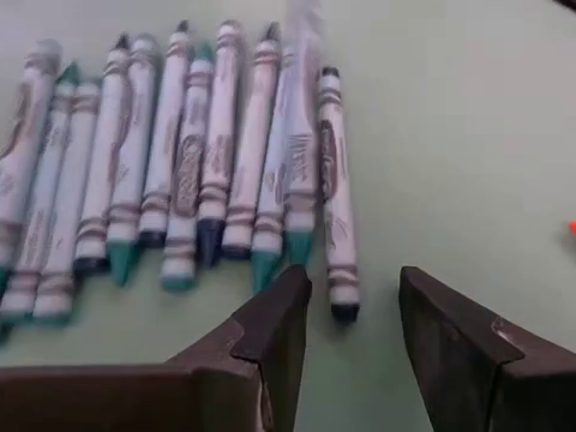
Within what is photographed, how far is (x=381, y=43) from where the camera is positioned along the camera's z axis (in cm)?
14.6

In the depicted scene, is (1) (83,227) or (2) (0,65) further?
(2) (0,65)

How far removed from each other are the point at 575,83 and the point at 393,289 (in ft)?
0.345

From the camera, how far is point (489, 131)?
0.418 ft

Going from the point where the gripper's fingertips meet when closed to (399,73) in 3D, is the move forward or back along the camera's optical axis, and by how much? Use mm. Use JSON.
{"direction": "forward", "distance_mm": 31}

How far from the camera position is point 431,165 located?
0.124m

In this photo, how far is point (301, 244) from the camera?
11.5 cm

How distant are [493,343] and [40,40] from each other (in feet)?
0.590

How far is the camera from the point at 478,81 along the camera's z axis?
13.6 cm

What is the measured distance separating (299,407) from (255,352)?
1.76 inches

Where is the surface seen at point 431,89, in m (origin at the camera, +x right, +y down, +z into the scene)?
(0.051, -0.045, 0.136)

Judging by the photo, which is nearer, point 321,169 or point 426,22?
point 321,169

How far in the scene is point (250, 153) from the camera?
127 mm

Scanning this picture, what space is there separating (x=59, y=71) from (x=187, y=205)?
0.074 metres

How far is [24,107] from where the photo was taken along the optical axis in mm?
135

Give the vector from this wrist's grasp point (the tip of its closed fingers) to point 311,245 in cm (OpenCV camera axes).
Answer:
(-1.1, -1.1, 0.8)

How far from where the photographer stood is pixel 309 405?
0.320 ft

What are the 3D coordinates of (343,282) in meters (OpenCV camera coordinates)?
(0.015, 0.018, 0.106)

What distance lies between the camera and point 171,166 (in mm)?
128

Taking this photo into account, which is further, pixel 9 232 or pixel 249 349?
pixel 9 232

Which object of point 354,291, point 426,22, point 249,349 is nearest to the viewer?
point 249,349

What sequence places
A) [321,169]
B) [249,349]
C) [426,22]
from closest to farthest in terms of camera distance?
[249,349] → [321,169] → [426,22]

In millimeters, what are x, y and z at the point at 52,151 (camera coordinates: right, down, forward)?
(-76, -21, 131)

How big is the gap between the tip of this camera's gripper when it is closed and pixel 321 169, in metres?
0.040

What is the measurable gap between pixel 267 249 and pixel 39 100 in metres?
0.094

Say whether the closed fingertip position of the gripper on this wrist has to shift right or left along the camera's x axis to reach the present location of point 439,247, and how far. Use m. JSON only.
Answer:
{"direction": "right", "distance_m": 0.027}

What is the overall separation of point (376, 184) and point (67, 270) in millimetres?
95
